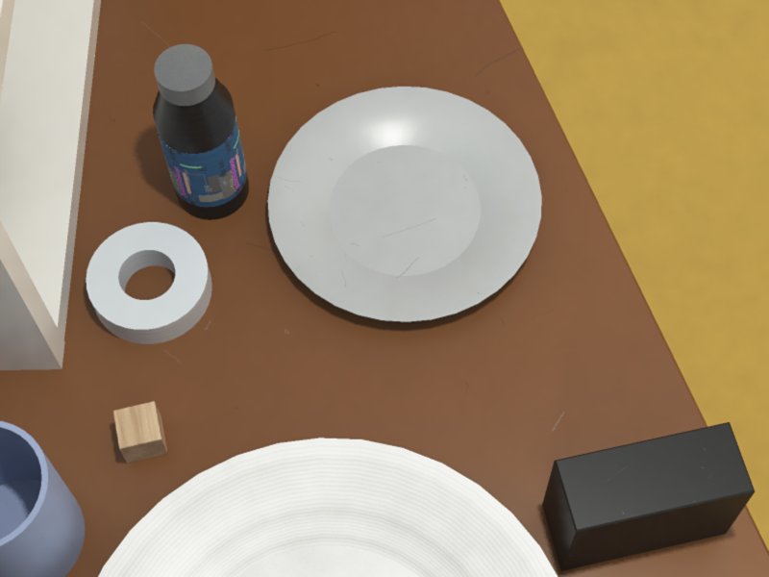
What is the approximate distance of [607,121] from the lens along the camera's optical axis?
5.565ft

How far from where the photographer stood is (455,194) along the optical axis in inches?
31.38

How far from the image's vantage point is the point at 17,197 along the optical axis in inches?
30.95

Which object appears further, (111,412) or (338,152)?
(338,152)

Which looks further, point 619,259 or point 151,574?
point 619,259

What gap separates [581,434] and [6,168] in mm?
366

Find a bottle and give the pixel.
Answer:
[199,134]

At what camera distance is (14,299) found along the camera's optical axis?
2.223 feet

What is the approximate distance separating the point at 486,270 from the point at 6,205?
0.280 m

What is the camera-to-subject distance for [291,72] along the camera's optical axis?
2.771ft

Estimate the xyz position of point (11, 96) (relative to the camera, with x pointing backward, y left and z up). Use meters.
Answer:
(-0.819, 0.225, 0.116)

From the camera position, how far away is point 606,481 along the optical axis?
2.123ft

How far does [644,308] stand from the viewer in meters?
0.766

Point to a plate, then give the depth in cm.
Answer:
[405,204], 79.5 cm

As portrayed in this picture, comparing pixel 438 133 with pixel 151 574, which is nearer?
pixel 151 574

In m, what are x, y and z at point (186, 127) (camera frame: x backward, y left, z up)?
(-0.717, 0.104, 0.085)

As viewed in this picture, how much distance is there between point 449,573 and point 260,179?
26.4 centimetres

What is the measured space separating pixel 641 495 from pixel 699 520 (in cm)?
4.5

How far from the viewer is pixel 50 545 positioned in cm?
66.3
